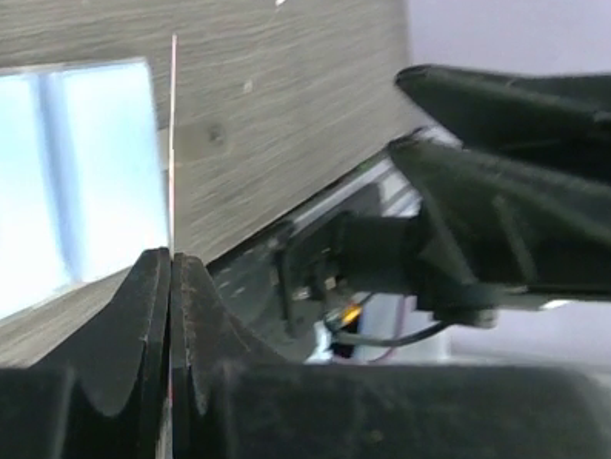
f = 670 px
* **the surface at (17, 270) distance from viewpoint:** 256 mm.
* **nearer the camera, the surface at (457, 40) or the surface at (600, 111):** The surface at (600, 111).
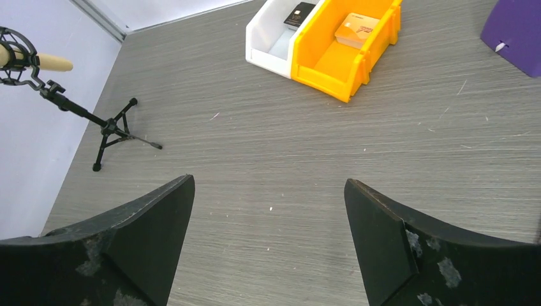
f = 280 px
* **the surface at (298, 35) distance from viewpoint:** 456 mm.
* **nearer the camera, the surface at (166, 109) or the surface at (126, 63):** The surface at (166, 109).
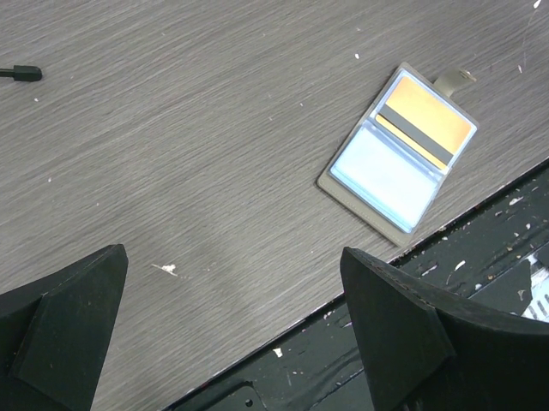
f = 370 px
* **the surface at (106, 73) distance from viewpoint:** 321 mm.
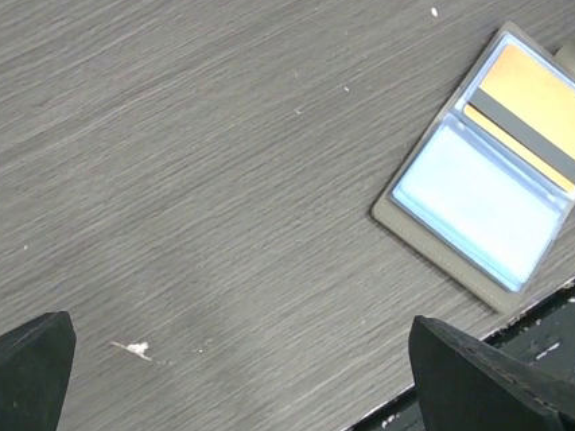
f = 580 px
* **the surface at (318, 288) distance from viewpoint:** 337 mm.
